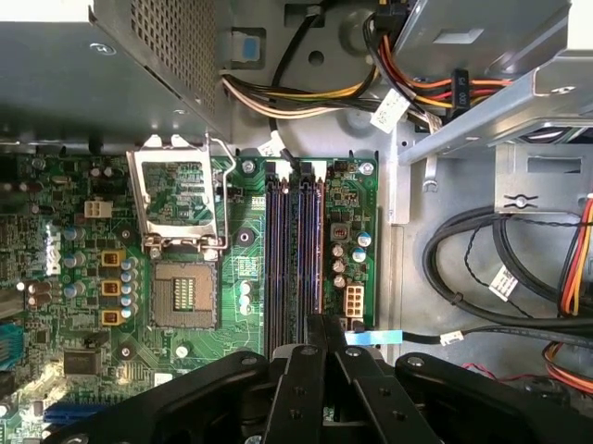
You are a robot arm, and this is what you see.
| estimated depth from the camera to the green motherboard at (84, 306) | 23.2 cm |
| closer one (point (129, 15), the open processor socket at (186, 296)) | point (129, 15) |
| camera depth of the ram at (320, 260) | 21.4 cm |
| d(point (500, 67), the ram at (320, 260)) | 14.6 cm |
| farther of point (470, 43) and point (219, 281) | point (219, 281) |
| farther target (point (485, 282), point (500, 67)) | point (485, 282) |
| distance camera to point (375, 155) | 23.1 cm |
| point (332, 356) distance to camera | 12.3 cm |
